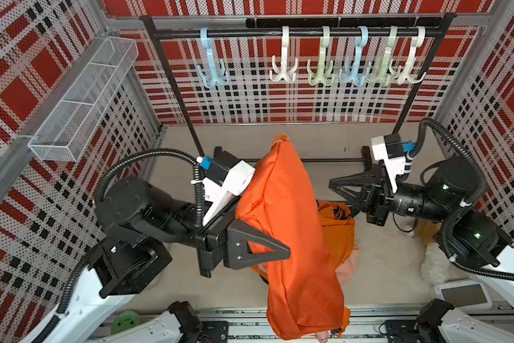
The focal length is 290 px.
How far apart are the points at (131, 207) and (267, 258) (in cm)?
17.0
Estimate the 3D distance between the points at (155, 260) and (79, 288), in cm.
11.3
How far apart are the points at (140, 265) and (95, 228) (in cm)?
62.9
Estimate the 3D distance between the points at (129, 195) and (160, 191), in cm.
3.8
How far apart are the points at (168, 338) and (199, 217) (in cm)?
41.1
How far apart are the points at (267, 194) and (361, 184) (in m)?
0.200
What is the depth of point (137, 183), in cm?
34.5
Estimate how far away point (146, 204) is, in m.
0.334
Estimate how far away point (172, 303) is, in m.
0.688
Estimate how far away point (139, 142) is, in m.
1.153
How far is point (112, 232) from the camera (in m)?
0.333
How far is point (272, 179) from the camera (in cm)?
36.8
